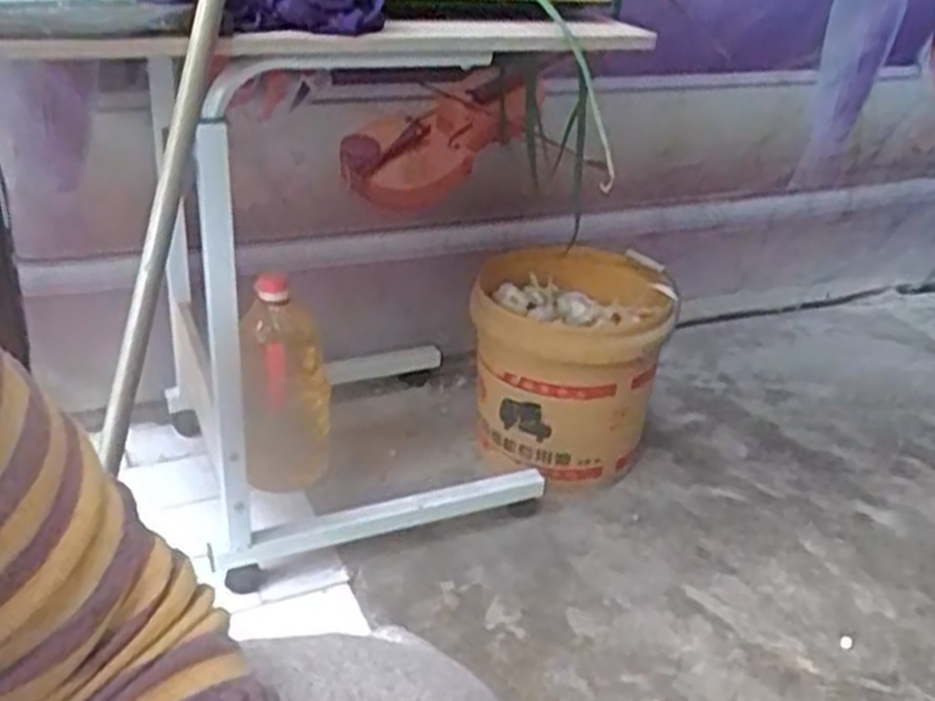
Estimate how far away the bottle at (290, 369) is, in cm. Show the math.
Endpoints: (280, 274), (290, 491)
Real span ≈ 26.8 cm
Span in pixels = √((290 − 280)² + (491 − 274)²) = 217 px
Focal length ≈ 930 px
Depth = focal length × real span / span in pixels = 930 × 26.8 / 217 = 114.9 cm
